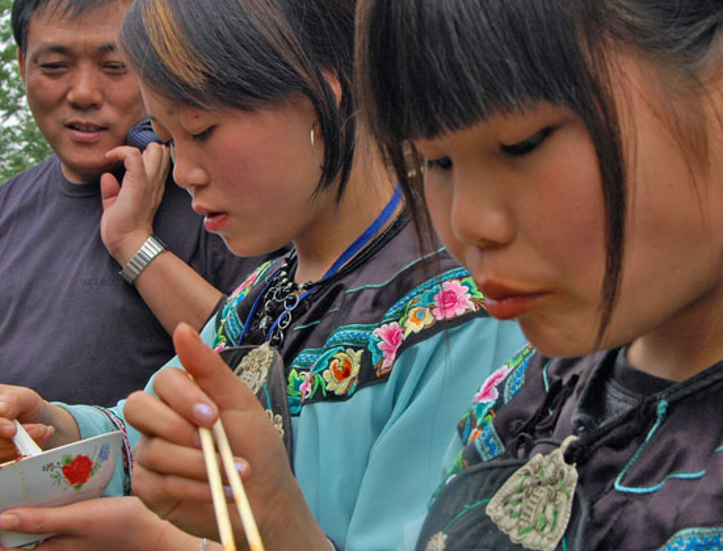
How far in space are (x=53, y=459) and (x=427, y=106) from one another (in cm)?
115

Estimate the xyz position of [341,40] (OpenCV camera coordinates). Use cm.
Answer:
(-4, -45, 207)

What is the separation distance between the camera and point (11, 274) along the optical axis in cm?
292

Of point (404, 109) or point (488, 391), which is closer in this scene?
point (404, 109)

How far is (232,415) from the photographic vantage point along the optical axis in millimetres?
1360

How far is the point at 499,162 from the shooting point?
1162 millimetres

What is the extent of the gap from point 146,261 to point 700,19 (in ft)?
5.96

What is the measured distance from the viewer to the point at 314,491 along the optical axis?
1844 millimetres

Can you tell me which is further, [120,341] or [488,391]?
[120,341]

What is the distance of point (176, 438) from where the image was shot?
1353 millimetres

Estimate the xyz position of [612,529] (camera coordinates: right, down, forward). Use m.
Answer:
(0.28, 0.29, 1.21)

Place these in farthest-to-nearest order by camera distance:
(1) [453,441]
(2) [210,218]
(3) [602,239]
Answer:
(2) [210,218] → (1) [453,441] → (3) [602,239]

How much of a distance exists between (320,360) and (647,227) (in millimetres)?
889

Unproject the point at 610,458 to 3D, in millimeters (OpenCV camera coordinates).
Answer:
(296, 218, 1277)

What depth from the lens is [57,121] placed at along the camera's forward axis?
3005 mm

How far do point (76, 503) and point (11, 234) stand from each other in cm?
121

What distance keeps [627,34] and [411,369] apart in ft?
2.60

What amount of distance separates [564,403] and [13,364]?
1.76m

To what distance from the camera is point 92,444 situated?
2079mm

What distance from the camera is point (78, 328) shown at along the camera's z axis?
2.75 metres

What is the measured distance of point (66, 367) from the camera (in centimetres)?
271

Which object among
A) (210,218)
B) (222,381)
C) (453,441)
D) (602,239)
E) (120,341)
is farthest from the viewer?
(120,341)

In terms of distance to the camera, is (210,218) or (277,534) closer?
(277,534)
